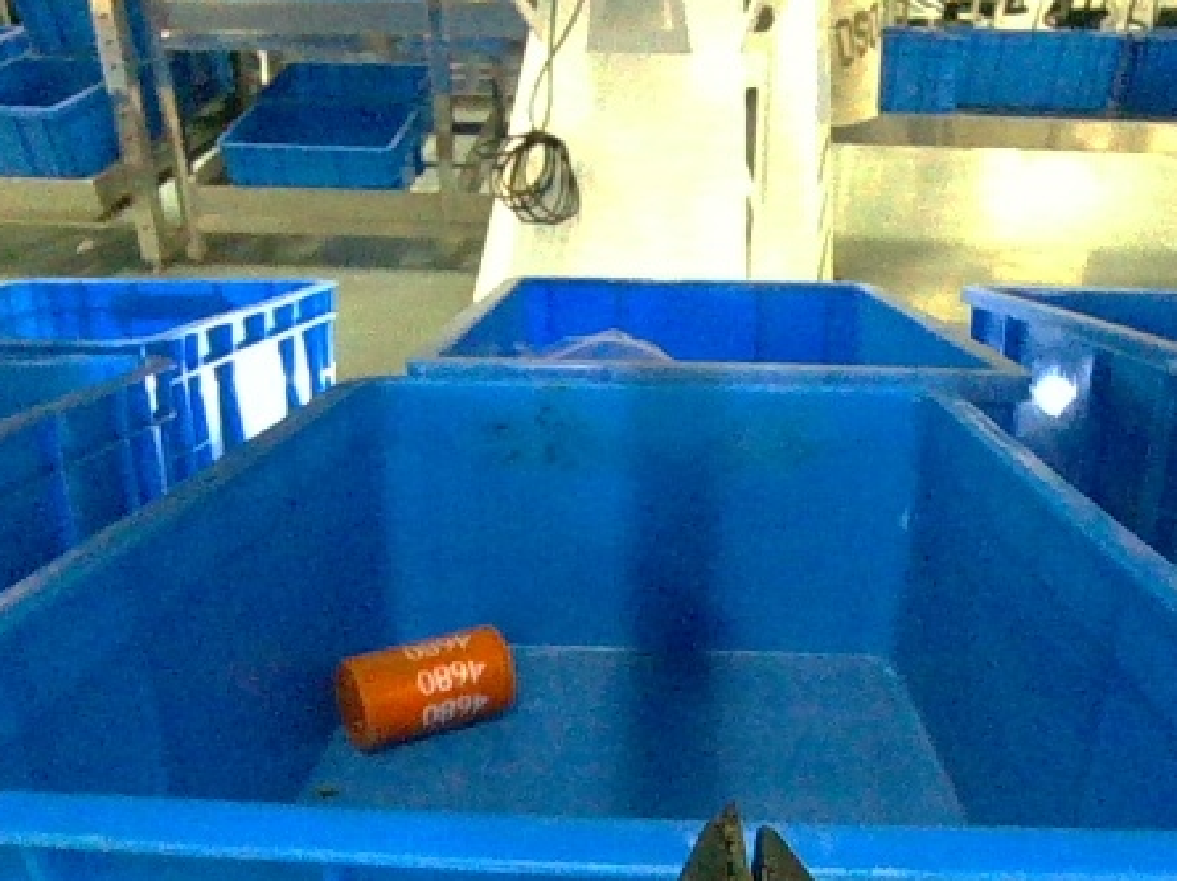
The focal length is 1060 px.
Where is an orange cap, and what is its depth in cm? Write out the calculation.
Location: (453, 681)
Edge pixels: (339, 709), (511, 666)
Size in pixels = sqrt((511 - 339)^2 + (709 - 666)^2) = 177 px
Real size ≈ 8.6 cm
Depth = focal length * real size / size in pixels = 1060 * 8.6 / 177 = 51.5 cm
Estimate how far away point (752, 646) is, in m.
0.621
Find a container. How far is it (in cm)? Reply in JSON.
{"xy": [1146, 377], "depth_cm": 66.8}
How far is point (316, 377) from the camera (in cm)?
97.6
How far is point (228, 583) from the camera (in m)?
0.400
